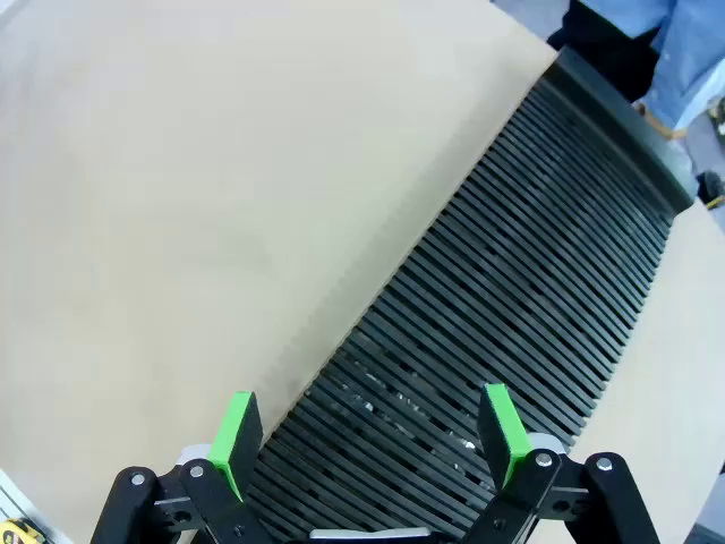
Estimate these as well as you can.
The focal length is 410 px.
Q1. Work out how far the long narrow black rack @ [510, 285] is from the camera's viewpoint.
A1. about 256 mm

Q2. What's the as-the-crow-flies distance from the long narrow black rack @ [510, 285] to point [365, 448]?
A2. about 138 mm

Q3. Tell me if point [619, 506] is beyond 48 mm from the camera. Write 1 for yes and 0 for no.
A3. 1

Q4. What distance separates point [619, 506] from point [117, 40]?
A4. about 425 mm

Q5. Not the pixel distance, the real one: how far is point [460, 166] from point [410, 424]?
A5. about 186 mm

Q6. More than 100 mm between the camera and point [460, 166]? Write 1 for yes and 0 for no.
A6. 1

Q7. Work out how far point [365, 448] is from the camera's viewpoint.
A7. about 226 mm

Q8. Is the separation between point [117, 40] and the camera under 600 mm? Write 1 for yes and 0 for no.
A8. 1

